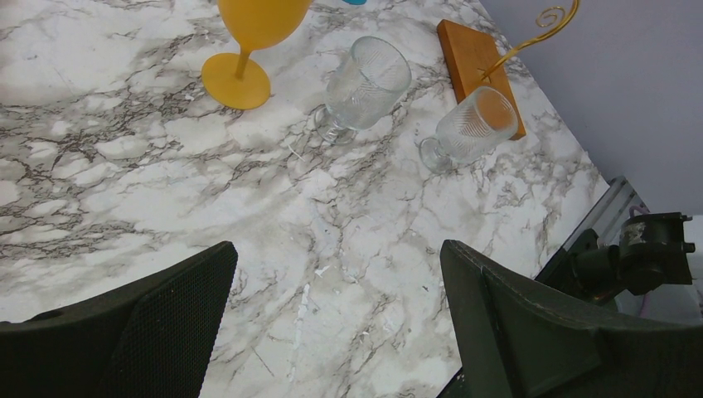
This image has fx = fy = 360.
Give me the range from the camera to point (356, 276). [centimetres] 38.1
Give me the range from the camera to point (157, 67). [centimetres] 36.3
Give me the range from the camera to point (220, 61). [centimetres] 39.6
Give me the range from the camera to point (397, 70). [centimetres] 36.9
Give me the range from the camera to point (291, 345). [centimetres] 32.6
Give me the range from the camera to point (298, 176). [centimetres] 39.3
